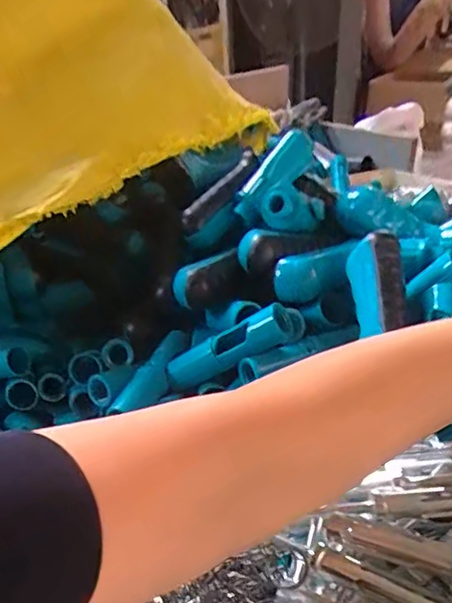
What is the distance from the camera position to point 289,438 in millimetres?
215

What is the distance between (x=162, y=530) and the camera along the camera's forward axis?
0.19 m

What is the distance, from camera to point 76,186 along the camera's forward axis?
52.0cm

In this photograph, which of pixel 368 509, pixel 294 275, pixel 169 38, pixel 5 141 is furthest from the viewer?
pixel 169 38

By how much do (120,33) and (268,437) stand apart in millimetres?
553

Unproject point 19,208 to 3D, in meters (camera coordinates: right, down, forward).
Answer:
(-0.184, -0.071, 0.515)

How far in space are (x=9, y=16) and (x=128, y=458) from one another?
21.18 inches

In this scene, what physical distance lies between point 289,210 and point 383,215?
9.1 cm

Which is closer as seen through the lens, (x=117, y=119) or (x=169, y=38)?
(x=117, y=119)

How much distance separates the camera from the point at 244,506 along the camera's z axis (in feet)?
0.69

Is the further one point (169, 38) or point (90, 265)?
point (169, 38)

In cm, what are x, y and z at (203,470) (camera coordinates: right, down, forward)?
(-0.9, 6.5, 19.7)

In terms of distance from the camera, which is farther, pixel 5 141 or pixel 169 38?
pixel 169 38

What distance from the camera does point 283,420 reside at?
216mm

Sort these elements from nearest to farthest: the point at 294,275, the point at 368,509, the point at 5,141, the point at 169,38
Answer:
the point at 368,509 < the point at 294,275 < the point at 5,141 < the point at 169,38

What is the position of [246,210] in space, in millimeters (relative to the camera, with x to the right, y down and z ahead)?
(17, -71, 562)

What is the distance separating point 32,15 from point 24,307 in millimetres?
270

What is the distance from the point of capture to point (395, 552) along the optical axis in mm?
264

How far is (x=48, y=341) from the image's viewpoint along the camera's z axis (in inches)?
25.49

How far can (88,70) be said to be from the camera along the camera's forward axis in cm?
61.5

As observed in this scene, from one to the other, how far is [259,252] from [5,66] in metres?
0.29

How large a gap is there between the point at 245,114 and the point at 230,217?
163 millimetres

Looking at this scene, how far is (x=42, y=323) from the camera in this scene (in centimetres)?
62.6
